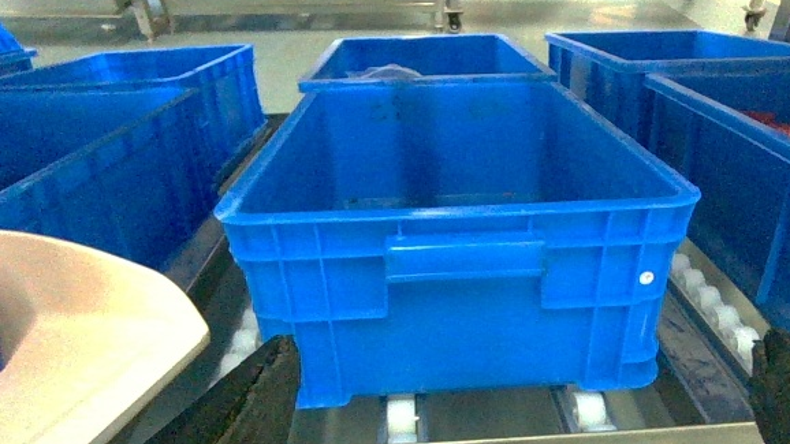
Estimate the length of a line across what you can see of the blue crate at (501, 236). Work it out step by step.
Physical size ≈ 30.8 cm
Edge pixels: (232, 253), (687, 225)
Apparent size = sqrt((687 - 232)^2 + (253 - 225)^2) = 456 px
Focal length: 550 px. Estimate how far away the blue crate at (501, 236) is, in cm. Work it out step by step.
Depth = focal length * physical size / apparent size = 550 * 30.8 / 456 = 37.1 cm
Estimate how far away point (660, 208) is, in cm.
36.5
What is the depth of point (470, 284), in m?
0.380
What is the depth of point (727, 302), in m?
0.598
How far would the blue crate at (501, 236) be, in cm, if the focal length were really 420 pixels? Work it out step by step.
Depth = focal length * physical size / apparent size = 420 * 30.8 / 456 = 28.4 cm
